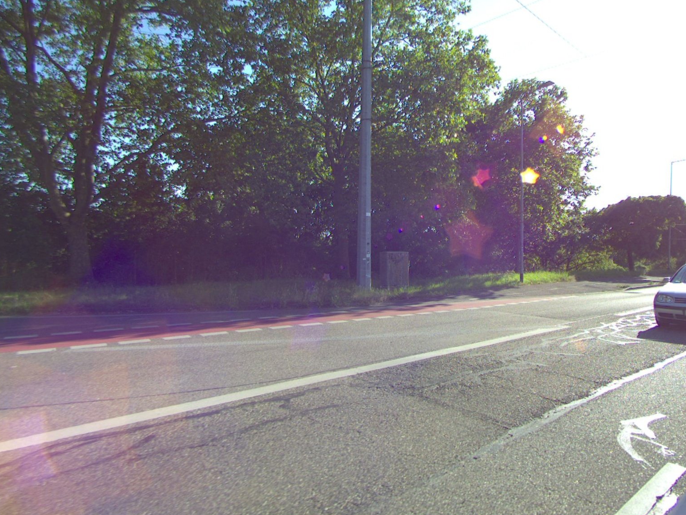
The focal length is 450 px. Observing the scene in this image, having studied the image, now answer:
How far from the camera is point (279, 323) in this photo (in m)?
9.60

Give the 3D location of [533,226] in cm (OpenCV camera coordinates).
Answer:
(1054, -165, 2435)

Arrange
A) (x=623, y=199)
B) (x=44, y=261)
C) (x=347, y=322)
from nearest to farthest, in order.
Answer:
(x=347, y=322) → (x=44, y=261) → (x=623, y=199)

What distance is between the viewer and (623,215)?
1239 inches

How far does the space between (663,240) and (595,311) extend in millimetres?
28376

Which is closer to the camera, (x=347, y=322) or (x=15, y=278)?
(x=347, y=322)

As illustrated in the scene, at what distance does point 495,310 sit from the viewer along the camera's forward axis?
38.5ft

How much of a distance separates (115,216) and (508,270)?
66.2 feet

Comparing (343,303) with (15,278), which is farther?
(15,278)

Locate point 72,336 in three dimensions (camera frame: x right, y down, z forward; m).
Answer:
(-4.86, 1.36, 8.21)

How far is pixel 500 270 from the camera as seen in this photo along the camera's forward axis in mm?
25822

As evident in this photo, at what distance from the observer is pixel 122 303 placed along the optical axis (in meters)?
12.7

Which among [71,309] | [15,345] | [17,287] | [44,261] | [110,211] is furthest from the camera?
[110,211]

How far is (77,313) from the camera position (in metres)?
11.9

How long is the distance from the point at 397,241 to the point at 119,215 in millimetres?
14973

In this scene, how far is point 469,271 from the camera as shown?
23960 mm

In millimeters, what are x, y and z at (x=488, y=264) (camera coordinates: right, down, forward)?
(8667, 387, 26390)

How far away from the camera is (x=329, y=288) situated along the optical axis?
14.6m

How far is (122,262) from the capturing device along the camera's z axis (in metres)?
19.7

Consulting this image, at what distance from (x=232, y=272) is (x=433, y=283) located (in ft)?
32.0

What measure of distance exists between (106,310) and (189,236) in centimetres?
775

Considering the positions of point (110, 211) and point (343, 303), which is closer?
point (343, 303)

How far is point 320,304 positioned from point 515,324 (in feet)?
20.1
